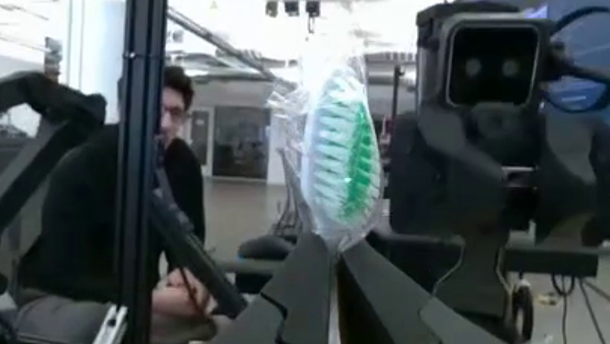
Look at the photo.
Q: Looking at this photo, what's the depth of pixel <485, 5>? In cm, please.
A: 29.8 cm.
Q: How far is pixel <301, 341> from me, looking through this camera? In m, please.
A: 0.061 m.
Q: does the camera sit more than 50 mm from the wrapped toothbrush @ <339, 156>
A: Yes.
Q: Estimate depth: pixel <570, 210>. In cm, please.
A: 17.1 cm.
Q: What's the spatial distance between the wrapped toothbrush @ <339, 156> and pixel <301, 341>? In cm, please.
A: 4.2 cm.
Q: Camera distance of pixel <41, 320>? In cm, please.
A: 101.4 cm.
